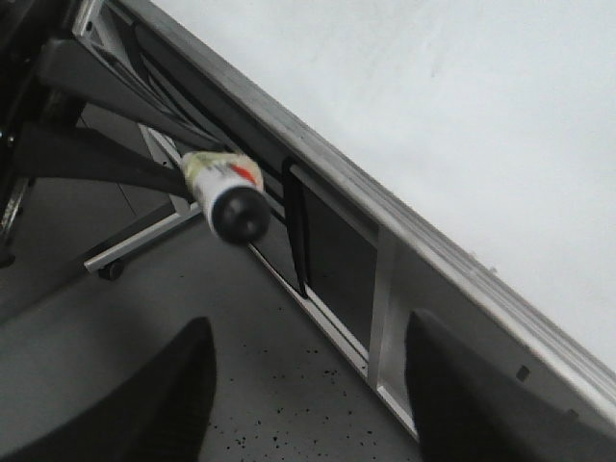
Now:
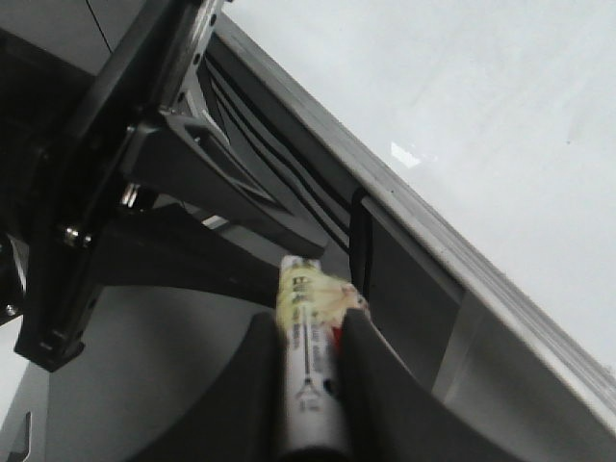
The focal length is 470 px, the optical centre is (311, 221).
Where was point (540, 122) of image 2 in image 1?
[412, 62]
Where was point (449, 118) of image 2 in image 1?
[343, 69]
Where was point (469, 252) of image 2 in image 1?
[364, 179]
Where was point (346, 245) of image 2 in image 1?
[283, 217]
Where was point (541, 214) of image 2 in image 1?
[416, 137]
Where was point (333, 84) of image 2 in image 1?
[247, 51]
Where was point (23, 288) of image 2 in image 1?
out of view
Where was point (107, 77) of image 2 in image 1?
[17, 3]
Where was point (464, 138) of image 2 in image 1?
[355, 83]
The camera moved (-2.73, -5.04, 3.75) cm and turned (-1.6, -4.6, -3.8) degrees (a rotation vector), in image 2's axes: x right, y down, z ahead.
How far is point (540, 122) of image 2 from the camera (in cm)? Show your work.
Same point in image 1: (412, 62)
Lens distortion: small
Corrected for the turn = (412, 62) rotated by (1.6, 4.6, 3.8) degrees = (465, 52)
Shift in x = 465 − 540 = -75 px
Pixels from centre = 465 − 311 = 154 px
Depth = (focal length × move right − pixels from centre × move ahead) / shift = (470 × (-2.73) − 154 × 3.75) / (-75) = (-1283.1 − 577.5) / (-75) = -1860.6 / (-75) = 24.8 cm
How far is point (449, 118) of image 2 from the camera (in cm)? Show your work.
Same point in image 1: (343, 69)
Lens distortion: small
Corrected for the turn = (343, 69) rotated by (1.6, 4.6, 3.8) degrees = (392, 57)
Shift in y = 57 − 118 = -61 px
Pixels from centre = 57 − 221 = -164 px
Depth = (focal length × move down − pixels from centre × move ahead) / shift = (470 × (-5.04) − (-164) × 3.75) / (-61) = (-2368.8 − (-615)) / (-61) = -1753.8 / (-61) = 28.8 cm
